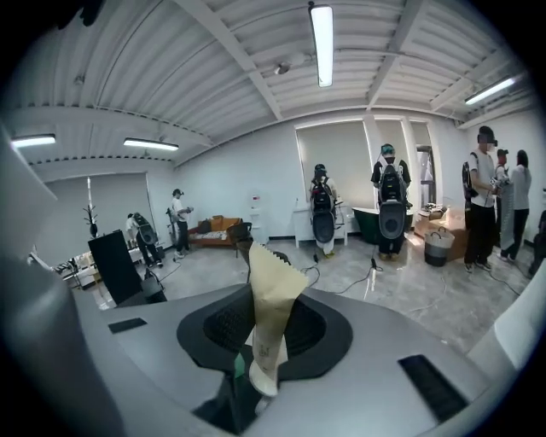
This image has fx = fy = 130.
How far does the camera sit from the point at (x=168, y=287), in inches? The depth is 63.1 inches.
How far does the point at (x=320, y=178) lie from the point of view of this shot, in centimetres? Approximately 186.9 centimetres.
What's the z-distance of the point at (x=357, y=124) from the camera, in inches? Somewhere near 84.1 inches.
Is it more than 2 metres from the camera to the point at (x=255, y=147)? Yep
